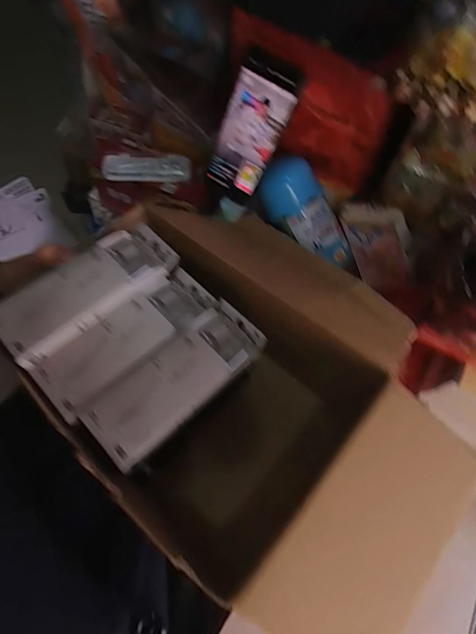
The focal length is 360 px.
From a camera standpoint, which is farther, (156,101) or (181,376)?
(156,101)

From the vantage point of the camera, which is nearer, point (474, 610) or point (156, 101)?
point (156, 101)

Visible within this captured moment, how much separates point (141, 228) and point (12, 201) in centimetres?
55.9

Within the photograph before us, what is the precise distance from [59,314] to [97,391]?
0.068 metres

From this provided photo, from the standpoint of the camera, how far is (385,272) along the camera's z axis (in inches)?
20.79

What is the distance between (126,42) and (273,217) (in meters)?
0.332

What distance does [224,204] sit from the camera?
50.0cm

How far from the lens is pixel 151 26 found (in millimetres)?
491

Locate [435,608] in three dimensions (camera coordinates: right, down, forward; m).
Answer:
(0.366, 0.540, 0.668)

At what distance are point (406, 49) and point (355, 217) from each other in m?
0.211

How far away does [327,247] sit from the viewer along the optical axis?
50.4 cm

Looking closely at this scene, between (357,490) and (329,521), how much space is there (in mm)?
26

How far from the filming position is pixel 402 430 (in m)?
0.239

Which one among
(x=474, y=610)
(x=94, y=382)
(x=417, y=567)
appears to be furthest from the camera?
(x=474, y=610)

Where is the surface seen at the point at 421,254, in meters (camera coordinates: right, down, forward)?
(0.247, -0.084, 0.484)

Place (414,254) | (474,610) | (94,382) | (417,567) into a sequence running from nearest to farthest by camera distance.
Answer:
(417,567), (94,382), (414,254), (474,610)

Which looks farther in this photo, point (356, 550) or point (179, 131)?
point (179, 131)

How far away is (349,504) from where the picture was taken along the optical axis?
0.733 feet

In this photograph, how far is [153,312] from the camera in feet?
1.008

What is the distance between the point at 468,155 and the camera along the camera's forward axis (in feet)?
1.206

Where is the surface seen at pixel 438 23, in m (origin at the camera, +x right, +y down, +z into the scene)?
(0.149, -0.218, 0.268)

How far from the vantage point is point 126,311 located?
304 millimetres

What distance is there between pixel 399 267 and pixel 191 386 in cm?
36.9
